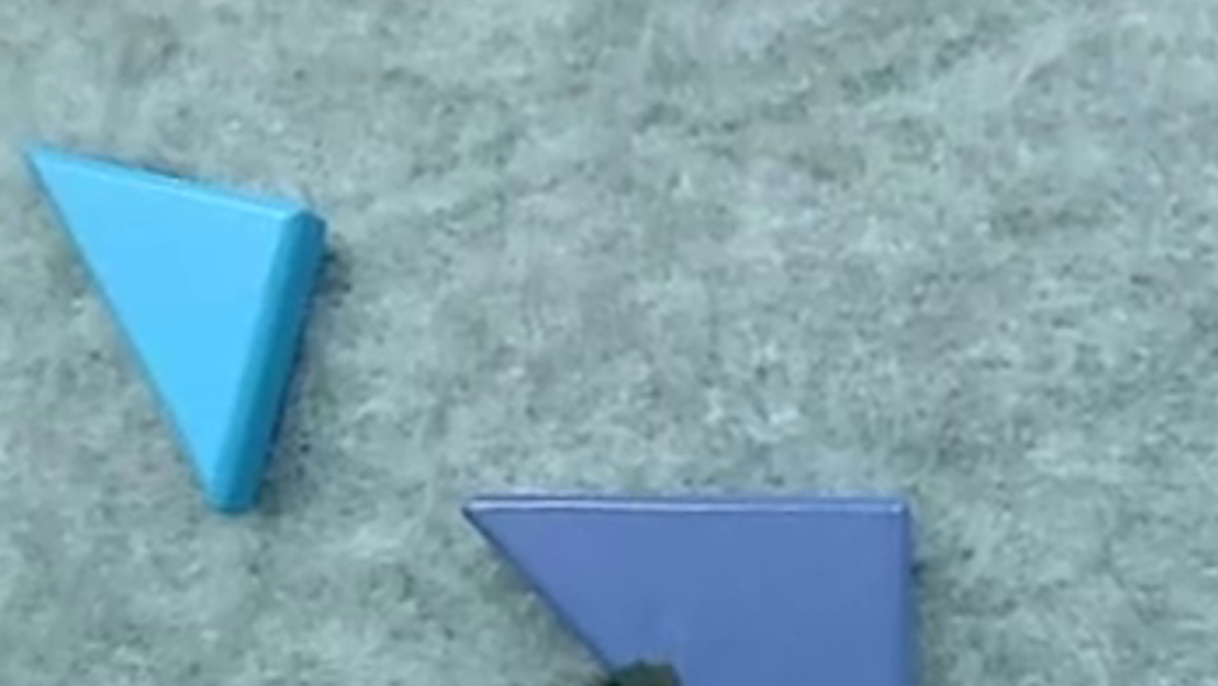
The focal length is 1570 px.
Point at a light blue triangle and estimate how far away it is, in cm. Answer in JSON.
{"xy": [201, 292], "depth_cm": 17.2}
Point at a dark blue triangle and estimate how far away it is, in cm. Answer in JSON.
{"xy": [761, 642], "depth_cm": 16.0}
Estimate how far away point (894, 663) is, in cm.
15.9
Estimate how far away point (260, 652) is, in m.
0.175
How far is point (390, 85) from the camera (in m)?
0.182
